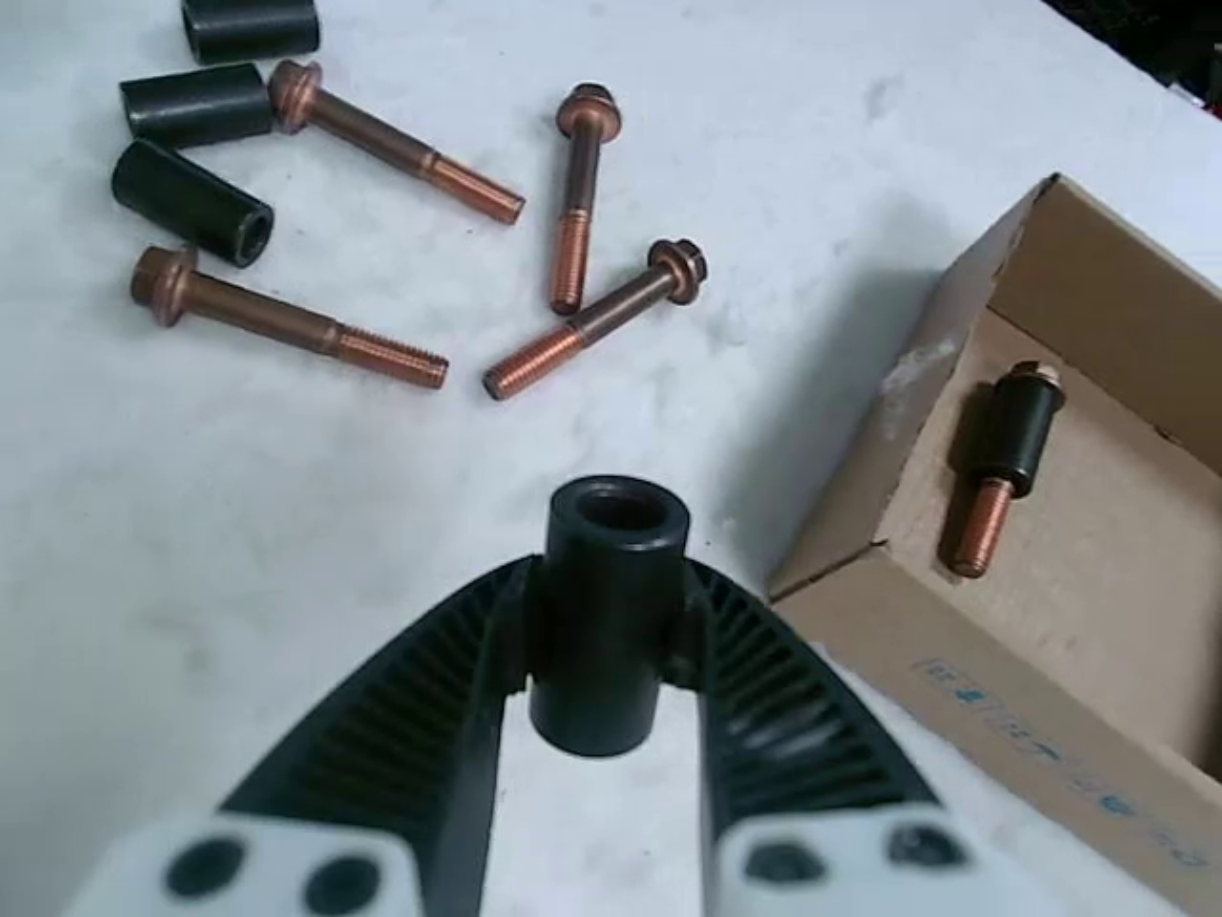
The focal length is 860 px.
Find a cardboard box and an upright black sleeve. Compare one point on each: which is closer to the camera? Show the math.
Cardboard box: at (900, 409), depth: about 21.6 cm
Upright black sleeve: at (611, 572), depth: about 11.4 cm
Comparison: 11.4 < 21.6
Closer: upright black sleeve
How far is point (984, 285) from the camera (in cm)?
23.2
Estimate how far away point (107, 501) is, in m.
0.186
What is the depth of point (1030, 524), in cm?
26.2
